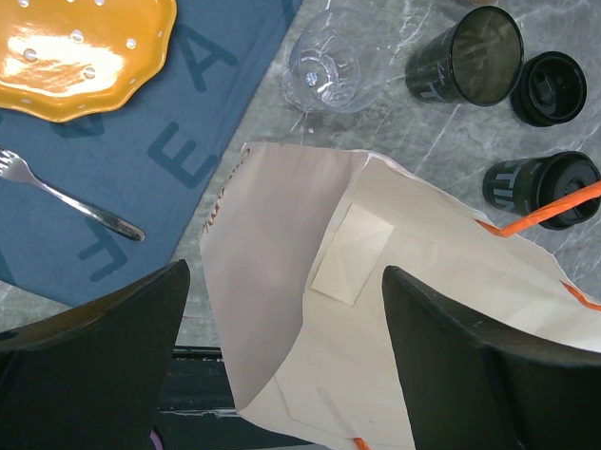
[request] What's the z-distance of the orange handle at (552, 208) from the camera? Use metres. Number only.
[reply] 0.141
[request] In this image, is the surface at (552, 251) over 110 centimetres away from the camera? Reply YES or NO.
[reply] NO.
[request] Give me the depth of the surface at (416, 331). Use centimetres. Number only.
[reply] 10.7
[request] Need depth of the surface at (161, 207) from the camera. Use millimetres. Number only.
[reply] 365
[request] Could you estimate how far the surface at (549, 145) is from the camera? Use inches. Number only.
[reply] 20.4
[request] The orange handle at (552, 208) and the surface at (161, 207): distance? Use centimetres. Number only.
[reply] 32.4
